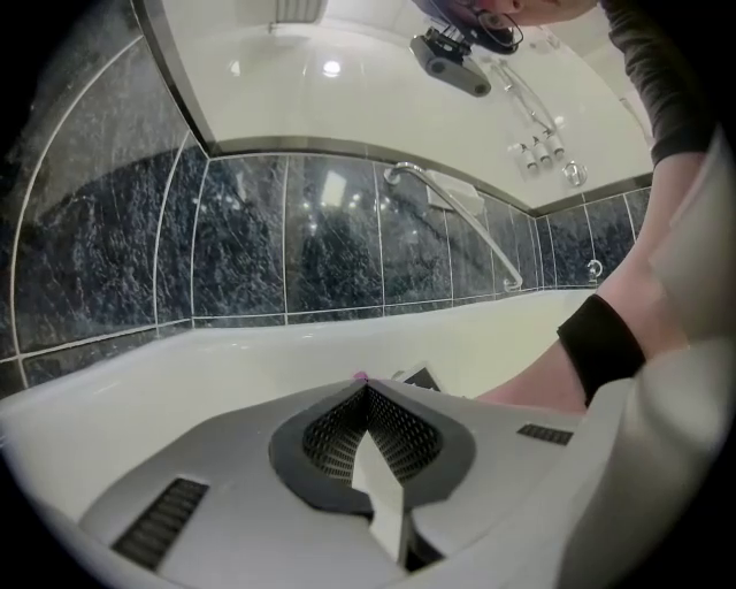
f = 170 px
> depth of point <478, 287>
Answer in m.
0.530
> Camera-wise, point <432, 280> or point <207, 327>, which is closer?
point <207, 327>
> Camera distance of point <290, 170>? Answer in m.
0.355
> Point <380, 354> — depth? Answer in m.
0.373
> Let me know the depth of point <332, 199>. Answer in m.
0.387
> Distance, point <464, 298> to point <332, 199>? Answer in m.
0.477
